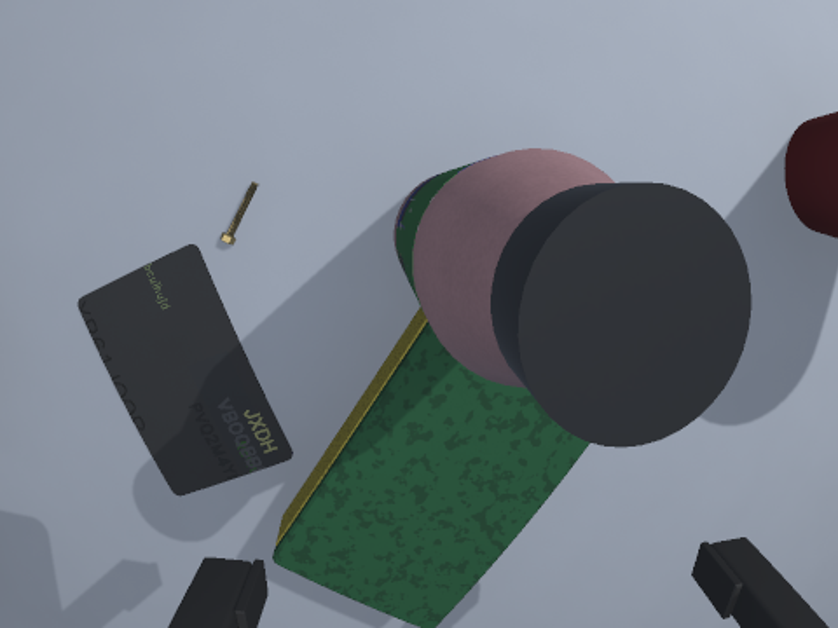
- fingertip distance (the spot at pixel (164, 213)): 15.3 cm.
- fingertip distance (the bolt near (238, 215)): 13.4 cm.
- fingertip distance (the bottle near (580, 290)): 9.1 cm.
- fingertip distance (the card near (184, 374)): 12.8 cm.
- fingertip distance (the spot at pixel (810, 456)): 20.8 cm.
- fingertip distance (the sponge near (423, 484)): 5.4 cm.
